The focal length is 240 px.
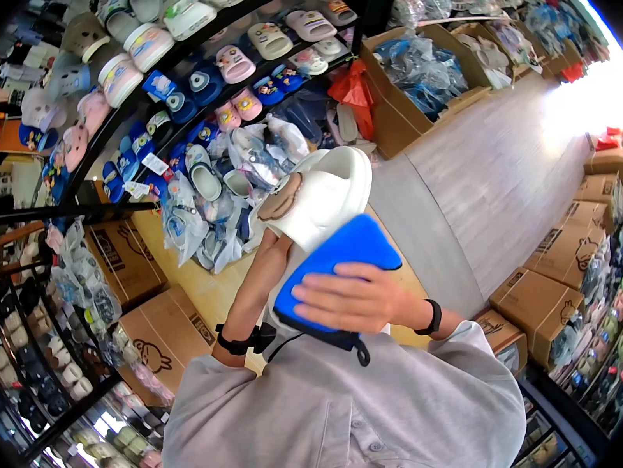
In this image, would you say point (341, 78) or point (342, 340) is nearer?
point (342, 340)

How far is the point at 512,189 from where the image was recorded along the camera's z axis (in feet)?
5.05

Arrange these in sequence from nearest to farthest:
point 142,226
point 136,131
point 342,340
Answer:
point 342,340 → point 136,131 → point 142,226

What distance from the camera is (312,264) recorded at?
0.25m

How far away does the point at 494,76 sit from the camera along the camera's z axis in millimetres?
830

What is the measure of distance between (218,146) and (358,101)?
2.169 feet

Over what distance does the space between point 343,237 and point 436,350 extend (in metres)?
0.32

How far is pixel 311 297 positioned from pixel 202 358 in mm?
294

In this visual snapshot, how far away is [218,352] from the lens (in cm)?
37.6

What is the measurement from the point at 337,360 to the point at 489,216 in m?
1.90

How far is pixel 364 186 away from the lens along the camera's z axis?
0.27m

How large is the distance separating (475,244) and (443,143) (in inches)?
32.15

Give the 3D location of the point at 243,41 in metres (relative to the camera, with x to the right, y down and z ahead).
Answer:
(-0.272, -0.788, 0.712)

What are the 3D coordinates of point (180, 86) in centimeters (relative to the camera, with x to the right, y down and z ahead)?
(-39.0, -44.3, 53.6)

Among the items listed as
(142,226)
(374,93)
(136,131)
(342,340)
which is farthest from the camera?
(142,226)

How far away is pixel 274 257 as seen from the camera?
0.32m

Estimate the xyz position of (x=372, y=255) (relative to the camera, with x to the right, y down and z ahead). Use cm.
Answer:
(6.7, 2.4, 25.5)

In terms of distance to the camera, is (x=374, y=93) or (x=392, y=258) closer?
(x=392, y=258)

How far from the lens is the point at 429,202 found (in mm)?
1563

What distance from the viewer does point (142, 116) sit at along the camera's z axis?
60.1 cm

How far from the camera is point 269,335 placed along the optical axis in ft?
1.30

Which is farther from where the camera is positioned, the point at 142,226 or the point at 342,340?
the point at 142,226

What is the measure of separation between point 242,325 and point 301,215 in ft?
0.70
